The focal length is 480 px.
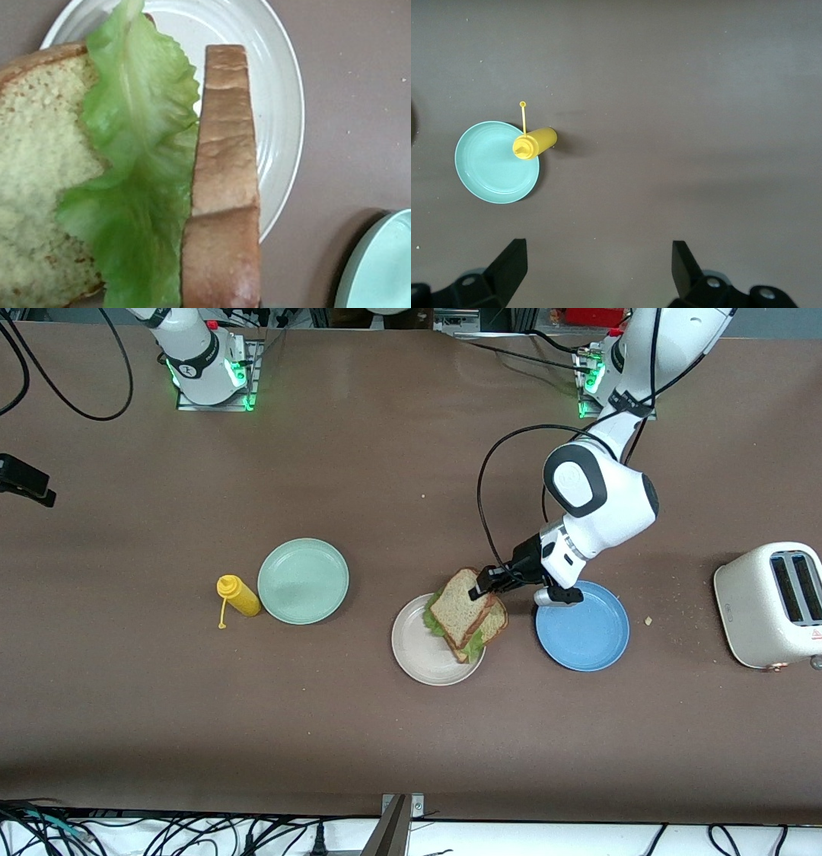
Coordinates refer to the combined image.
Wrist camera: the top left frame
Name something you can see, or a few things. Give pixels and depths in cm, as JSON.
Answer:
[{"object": "lettuce leaf", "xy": [145, 176], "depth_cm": 21.2}]

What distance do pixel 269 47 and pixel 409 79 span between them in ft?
0.788

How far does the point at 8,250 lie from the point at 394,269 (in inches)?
16.22

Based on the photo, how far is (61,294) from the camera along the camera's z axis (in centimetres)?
21.6

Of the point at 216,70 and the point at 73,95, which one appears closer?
the point at 216,70

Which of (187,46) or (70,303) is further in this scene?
(187,46)

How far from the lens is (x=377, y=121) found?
0.457 meters

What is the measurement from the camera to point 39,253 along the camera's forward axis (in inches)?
8.20

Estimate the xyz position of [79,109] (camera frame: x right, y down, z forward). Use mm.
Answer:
(-55, -20, 219)

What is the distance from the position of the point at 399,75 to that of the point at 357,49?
0.275 ft

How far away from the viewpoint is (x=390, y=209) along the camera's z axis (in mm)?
493

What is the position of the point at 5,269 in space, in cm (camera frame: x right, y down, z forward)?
(-7.6, 4.3, 19.7)

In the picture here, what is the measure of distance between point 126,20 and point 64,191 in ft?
0.267

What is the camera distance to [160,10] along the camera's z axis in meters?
0.276

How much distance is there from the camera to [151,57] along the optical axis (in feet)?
0.726

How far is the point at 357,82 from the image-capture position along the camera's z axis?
0.427 m

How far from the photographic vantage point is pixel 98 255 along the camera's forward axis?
8.11 inches

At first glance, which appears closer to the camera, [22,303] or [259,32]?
[22,303]
